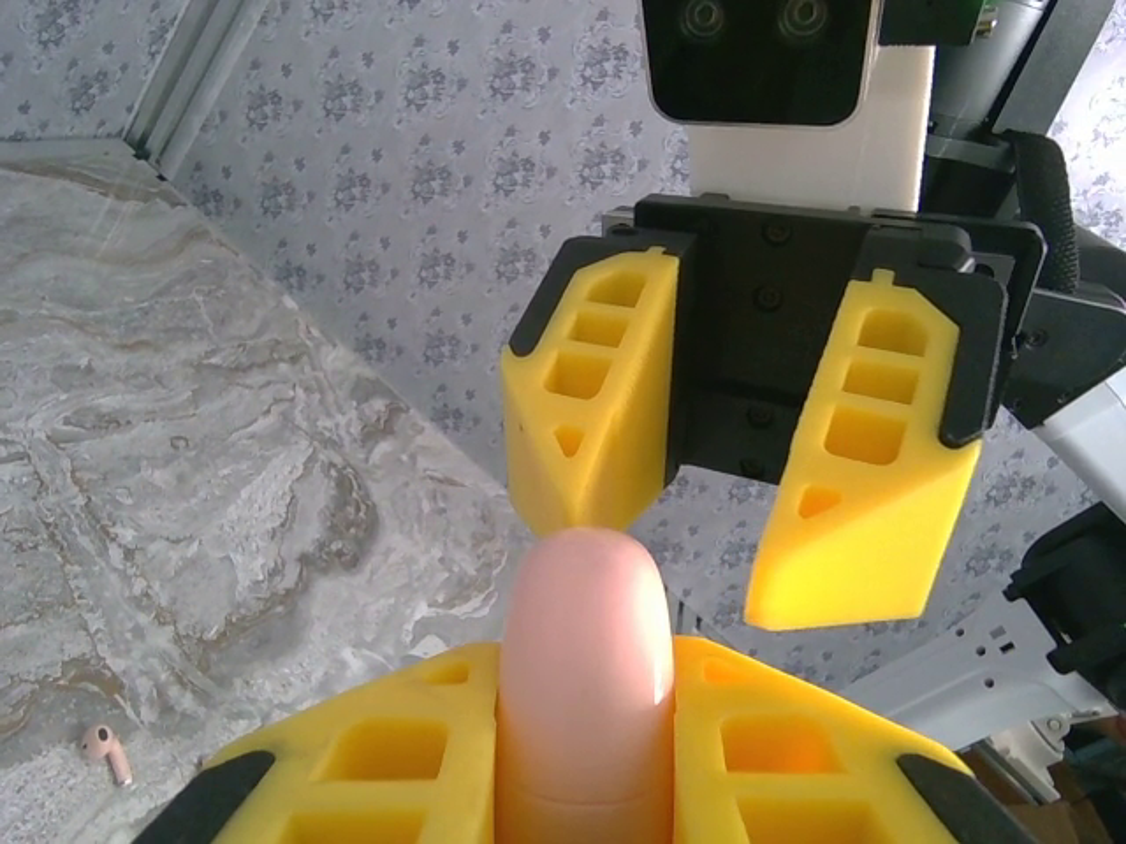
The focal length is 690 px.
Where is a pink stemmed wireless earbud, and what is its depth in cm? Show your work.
Position in the image: (99, 742)
Edge pixels: (89, 728), (127, 785)
Size in the image = √((127 − 89)² + (785 − 728)²) = 69 px
Real size ≈ 3.4 cm
Depth = focal length × real size / size in the image = 690 × 3.4 / 69 = 34.0 cm
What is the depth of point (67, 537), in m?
0.39
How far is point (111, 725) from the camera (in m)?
0.35
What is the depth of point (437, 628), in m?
0.54
